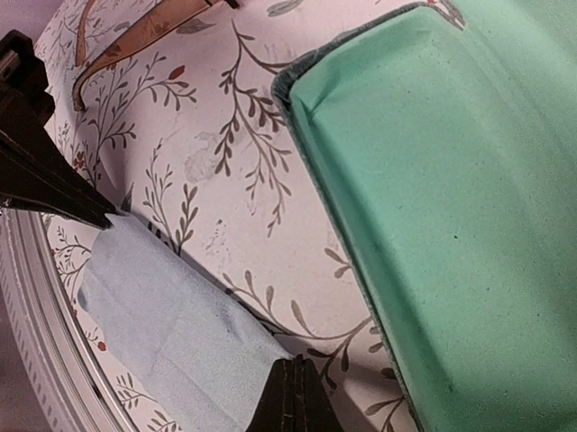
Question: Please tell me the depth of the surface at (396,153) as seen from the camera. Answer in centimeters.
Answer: The camera is separated from the surface at (396,153) by 9.4 centimeters.

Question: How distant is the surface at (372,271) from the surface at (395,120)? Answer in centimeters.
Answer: The distance from the surface at (395,120) to the surface at (372,271) is 5.0 centimeters.

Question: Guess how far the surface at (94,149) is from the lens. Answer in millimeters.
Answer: The camera is separated from the surface at (94,149) by 166 millimeters.

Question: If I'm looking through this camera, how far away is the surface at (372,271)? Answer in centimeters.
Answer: Seen from the camera, the surface at (372,271) lies at a depth of 8.6 centimeters.

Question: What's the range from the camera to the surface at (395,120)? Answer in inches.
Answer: The surface at (395,120) lies at roughly 3.8 inches from the camera.

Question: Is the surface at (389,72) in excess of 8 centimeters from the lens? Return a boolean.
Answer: True

